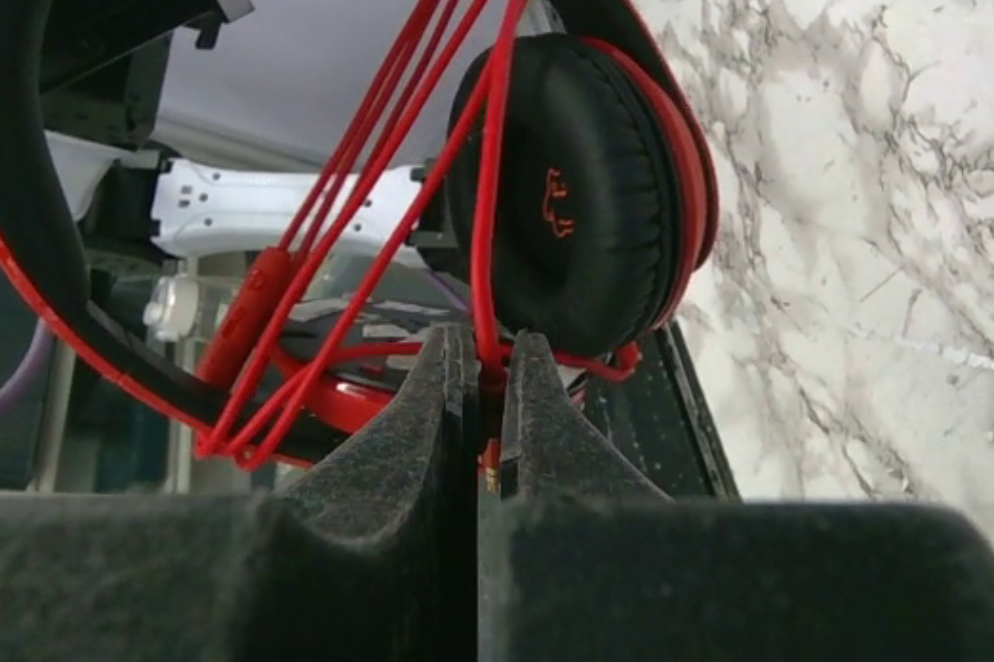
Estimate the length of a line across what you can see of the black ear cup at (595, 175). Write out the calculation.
True size ≈ 8.0 cm
Opposite edges: (579, 354), (606, 56)
Apparent size = sqrt((606 - 579)^2 + (354 - 56)^2) = 299 px
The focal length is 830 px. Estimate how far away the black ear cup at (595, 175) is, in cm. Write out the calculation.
Depth = focal length * true size / apparent size = 830 * 8.0 / 299 = 22.2 cm
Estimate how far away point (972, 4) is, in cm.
44.5
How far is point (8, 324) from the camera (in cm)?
204.0
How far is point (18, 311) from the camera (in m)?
2.07
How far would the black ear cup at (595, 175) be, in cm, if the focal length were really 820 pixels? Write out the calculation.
Depth = focal length * true size / apparent size = 820 * 8.0 / 299 = 21.9 cm
